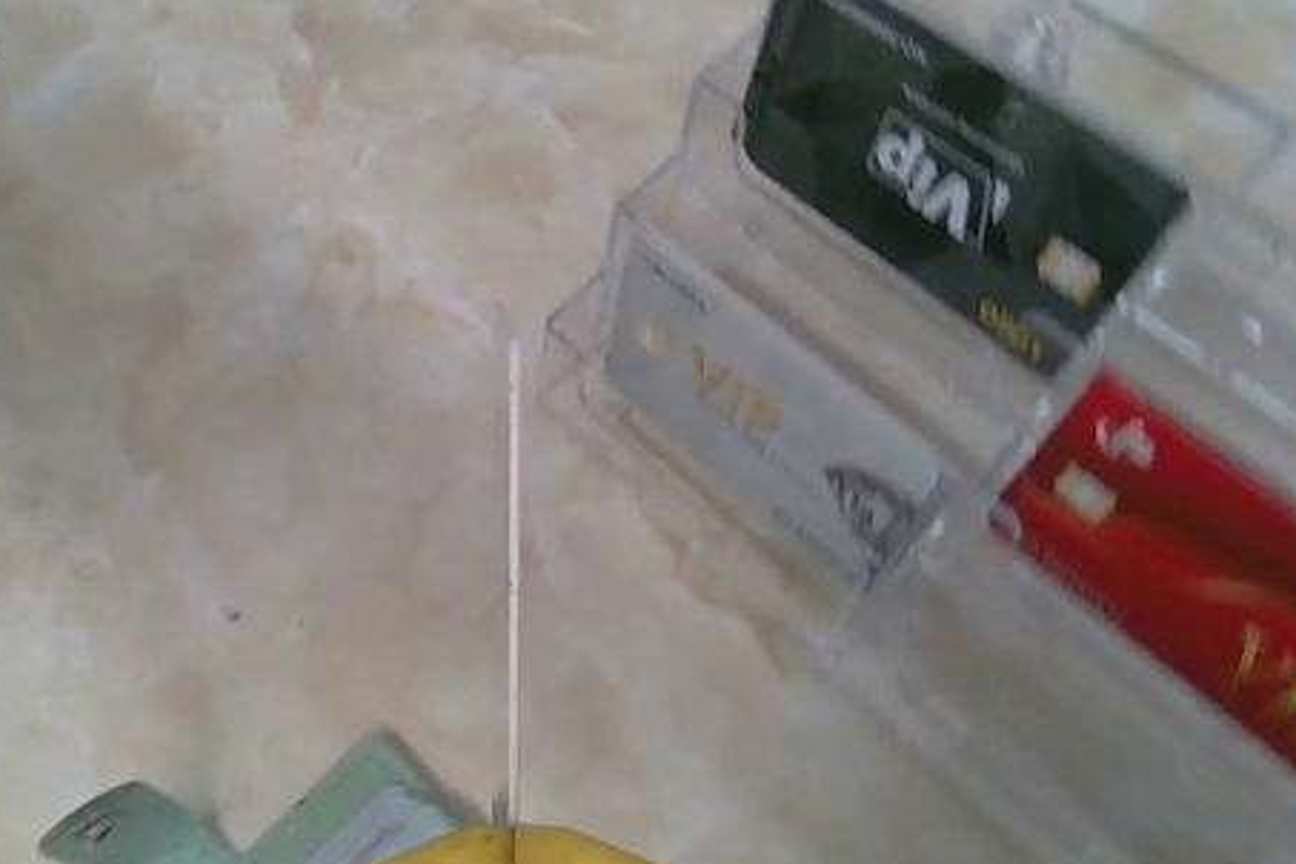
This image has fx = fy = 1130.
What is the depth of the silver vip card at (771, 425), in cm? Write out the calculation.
Real size ≈ 8.6 cm
Edges: (614, 303), (910, 533)
Apparent size = sqrt((910 - 614)^2 + (533 - 303)^2) = 375 px
Distance = focal length * real size / apparent size = 1130 * 8.6 / 375 = 25.9 cm
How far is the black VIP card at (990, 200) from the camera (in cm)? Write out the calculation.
Real size ≈ 9.0 cm
Edges: (760, 52), (1123, 285)
Apparent size = sqrt((1123 - 760)^2 + (285 - 52)^2) = 431 px
Distance = focal length * real size / apparent size = 1130 * 9.0 / 431 = 23.6 cm
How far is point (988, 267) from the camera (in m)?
0.230
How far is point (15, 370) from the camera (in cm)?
31.3
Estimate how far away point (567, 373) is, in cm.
29.8
